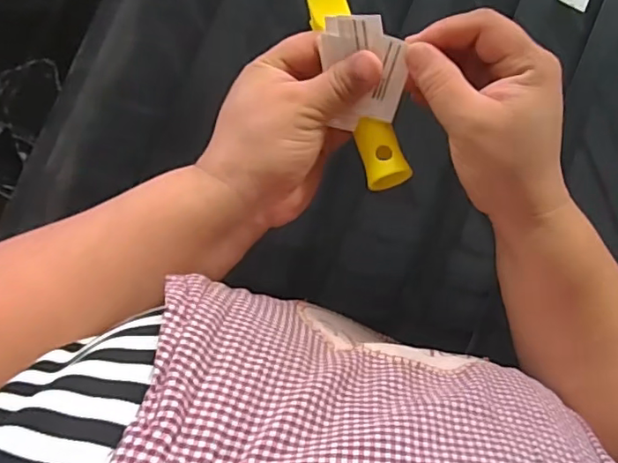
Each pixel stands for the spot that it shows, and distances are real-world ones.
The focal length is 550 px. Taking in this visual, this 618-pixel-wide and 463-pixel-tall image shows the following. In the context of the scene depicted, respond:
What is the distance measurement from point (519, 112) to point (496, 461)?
0.167m

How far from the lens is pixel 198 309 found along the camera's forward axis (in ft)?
0.883

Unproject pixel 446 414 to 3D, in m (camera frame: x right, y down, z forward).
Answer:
(0.064, 0.084, 0.252)

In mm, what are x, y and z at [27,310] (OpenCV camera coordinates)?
(-135, 38, 301)

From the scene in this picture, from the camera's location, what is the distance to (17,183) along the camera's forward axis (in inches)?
18.48

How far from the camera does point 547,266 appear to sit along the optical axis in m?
0.295

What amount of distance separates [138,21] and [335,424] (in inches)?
14.14

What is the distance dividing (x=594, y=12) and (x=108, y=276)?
432 mm

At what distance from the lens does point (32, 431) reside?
208 millimetres

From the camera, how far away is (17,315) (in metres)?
0.300

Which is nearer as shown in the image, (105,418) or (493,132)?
(105,418)

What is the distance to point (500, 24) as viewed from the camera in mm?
276

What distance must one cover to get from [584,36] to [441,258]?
0.231 metres

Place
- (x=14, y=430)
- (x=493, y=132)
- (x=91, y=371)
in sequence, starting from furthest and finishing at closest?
(x=493, y=132)
(x=91, y=371)
(x=14, y=430)

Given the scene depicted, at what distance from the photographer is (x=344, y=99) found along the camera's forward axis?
1.017ft

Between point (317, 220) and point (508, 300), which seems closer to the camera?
point (508, 300)

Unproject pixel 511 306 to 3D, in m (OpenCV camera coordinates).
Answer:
(0.130, 0.048, 0.340)

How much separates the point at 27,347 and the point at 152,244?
0.243 ft

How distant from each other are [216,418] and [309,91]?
0.583ft

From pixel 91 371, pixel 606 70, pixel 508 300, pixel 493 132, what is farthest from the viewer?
pixel 606 70

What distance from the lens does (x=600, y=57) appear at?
0.443 meters

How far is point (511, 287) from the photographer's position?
1.088ft
